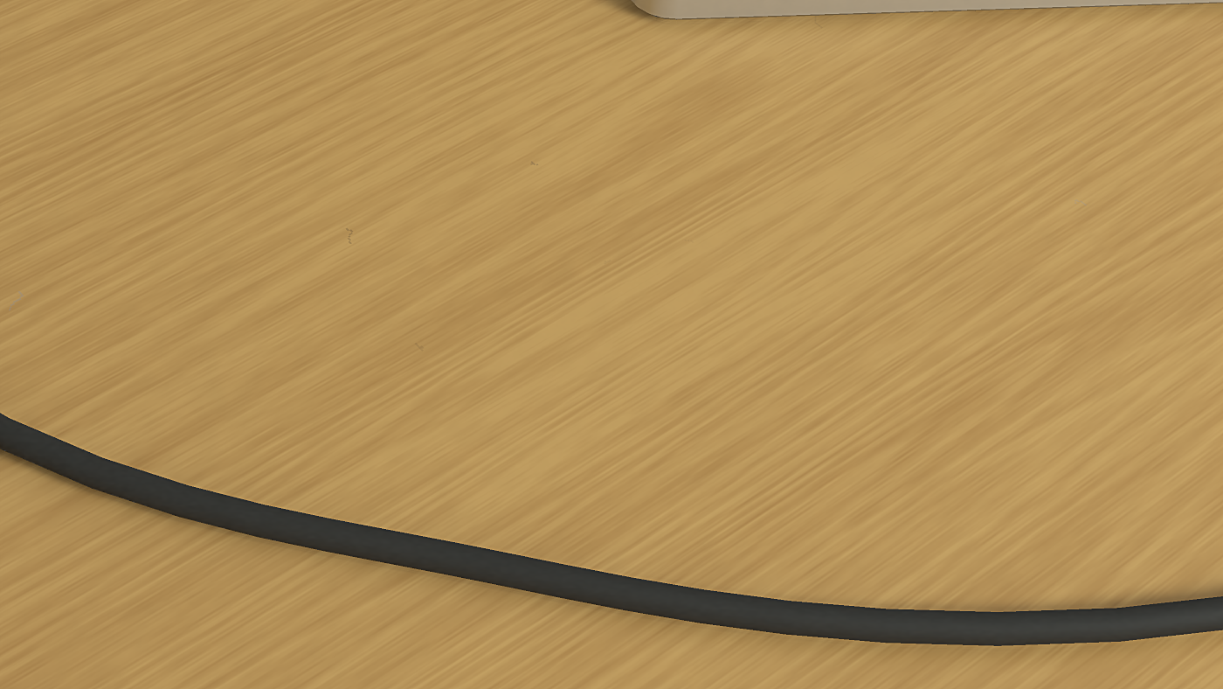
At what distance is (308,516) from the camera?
1.044 feet

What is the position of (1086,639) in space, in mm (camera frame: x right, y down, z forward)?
(67, 42, 312)

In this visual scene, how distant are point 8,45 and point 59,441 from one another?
0.10 metres

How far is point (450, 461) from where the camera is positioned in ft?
1.09

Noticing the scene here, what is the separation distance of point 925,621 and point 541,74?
0.13m

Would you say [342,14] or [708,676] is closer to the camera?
[708,676]

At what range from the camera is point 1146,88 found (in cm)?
39.3

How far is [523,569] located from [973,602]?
6.5 cm

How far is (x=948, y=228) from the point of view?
0.37 metres

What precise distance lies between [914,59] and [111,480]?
0.16 metres

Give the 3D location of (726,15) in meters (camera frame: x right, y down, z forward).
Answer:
(0.021, -0.060, 0.398)

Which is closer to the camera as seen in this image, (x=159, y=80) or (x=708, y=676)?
(x=708, y=676)

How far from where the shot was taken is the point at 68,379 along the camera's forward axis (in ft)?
1.11

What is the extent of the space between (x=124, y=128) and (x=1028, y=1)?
0.16 meters

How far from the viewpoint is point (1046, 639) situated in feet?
1.02

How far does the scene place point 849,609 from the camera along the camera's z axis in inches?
12.24

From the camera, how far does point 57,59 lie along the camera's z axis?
1.269ft

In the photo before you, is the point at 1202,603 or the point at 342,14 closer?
the point at 1202,603

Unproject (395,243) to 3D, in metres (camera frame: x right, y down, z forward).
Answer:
(-0.036, -0.017, 0.361)

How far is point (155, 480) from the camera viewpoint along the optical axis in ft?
1.05

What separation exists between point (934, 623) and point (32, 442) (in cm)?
13.4
